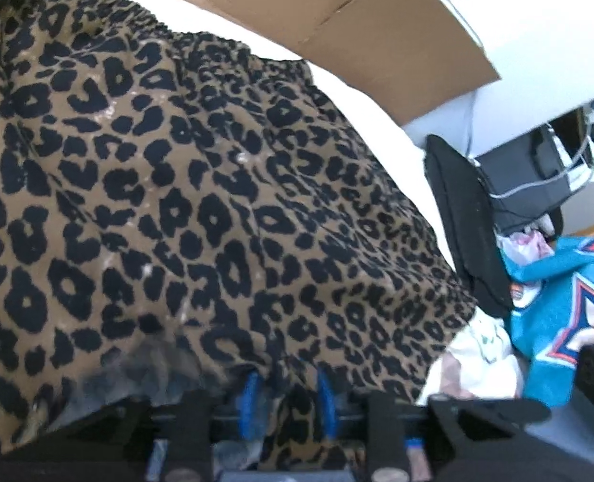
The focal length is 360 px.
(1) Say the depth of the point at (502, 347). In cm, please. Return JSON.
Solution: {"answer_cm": 51.3}
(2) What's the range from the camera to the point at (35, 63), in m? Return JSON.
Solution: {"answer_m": 0.161}
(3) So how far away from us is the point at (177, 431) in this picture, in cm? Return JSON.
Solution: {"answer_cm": 6.9}
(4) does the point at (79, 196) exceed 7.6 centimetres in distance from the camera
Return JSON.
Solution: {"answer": true}
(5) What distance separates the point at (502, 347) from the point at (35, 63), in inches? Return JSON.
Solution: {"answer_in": 27.7}
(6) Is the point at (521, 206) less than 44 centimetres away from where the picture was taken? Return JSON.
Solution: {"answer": false}
